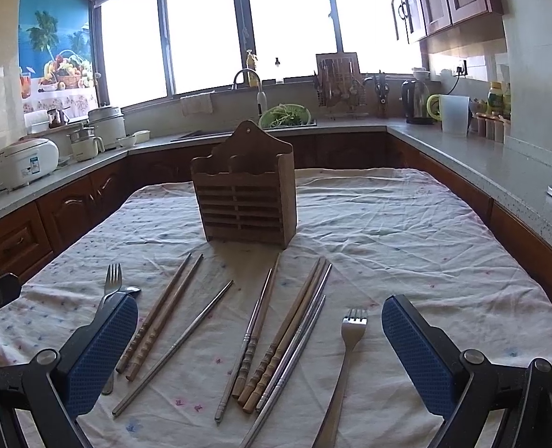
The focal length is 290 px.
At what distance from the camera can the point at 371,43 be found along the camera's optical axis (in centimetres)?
170.2

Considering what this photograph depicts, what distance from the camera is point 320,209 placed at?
0.55 meters

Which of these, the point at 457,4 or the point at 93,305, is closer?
the point at 93,305

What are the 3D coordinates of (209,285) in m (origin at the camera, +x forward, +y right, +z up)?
(0.357, -0.083, -0.079)

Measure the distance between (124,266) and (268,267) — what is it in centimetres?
22.6

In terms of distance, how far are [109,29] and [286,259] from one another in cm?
265.7

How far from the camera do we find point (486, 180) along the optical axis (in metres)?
0.46

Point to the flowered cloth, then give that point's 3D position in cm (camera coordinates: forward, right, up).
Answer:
(395, 245), at (39.7, 17.3, -3.3)

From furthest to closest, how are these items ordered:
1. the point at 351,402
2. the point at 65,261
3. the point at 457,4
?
the point at 457,4
the point at 65,261
the point at 351,402

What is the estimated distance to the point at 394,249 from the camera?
38.9cm

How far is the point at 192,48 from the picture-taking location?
187.5 centimetres

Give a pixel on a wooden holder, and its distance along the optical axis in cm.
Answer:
(246, 198), 41.7 cm

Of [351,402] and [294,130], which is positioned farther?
[294,130]

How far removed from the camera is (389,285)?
1.049 feet

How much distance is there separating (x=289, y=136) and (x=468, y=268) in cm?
116.0

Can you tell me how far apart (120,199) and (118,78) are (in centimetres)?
133.3

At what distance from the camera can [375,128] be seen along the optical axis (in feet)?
4.20

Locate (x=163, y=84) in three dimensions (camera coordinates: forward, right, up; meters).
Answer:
(2.000, -0.889, 1.106)

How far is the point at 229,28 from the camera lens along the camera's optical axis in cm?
178.3
